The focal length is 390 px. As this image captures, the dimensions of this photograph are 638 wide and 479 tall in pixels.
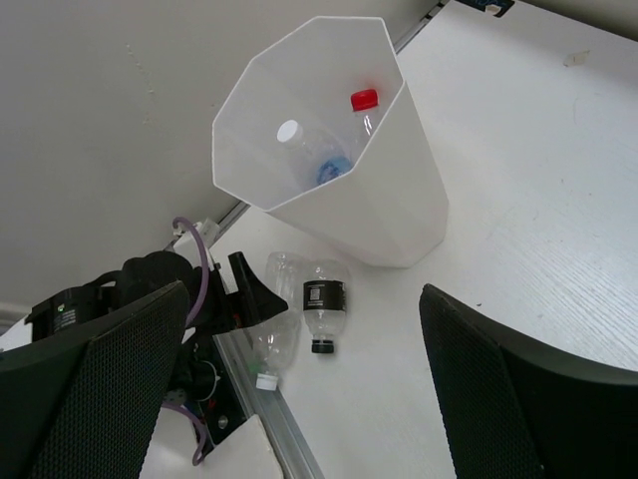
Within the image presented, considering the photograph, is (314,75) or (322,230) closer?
(322,230)

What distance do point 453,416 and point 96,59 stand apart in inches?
25.00

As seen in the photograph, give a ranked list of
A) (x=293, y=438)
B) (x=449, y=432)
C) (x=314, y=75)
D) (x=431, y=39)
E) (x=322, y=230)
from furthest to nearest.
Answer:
(x=431, y=39)
(x=293, y=438)
(x=314, y=75)
(x=322, y=230)
(x=449, y=432)

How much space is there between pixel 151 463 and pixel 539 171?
2.578 ft

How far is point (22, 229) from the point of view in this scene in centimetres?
65.6

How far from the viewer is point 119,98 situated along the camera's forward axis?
0.593 metres

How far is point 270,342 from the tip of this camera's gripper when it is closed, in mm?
489

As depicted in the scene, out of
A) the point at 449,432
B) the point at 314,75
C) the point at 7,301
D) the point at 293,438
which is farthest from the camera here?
the point at 7,301

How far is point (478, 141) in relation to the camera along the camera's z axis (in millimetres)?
577

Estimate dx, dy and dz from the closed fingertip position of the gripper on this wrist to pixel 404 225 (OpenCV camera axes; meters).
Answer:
(0.101, -0.040, 0.289)

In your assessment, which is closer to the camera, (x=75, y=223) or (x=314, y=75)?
(x=314, y=75)

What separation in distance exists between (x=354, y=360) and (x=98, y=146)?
0.528 m

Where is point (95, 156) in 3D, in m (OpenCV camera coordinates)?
(-0.368, -0.147, 0.635)

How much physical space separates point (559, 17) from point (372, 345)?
559 mm

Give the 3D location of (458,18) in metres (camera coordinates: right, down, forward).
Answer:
(0.242, -0.397, 0.675)

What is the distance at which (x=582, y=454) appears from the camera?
0.062 m

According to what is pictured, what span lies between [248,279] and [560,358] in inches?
18.31

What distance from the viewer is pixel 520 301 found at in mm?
478

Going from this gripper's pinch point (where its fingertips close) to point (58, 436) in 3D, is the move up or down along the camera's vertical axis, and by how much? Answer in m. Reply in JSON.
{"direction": "down", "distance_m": 0.021}

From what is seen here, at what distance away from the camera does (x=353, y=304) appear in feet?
1.952

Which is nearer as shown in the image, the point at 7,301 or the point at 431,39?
the point at 431,39

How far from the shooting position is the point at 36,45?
0.494 m

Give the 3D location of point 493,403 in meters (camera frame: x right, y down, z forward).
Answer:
(0.039, 0.036, 0.087)

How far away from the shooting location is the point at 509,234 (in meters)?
0.512

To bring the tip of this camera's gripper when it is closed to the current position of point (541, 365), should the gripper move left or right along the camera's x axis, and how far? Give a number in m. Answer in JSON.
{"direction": "right", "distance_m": 0.049}

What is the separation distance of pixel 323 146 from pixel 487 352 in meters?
0.430

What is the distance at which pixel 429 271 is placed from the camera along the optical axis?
0.551 meters
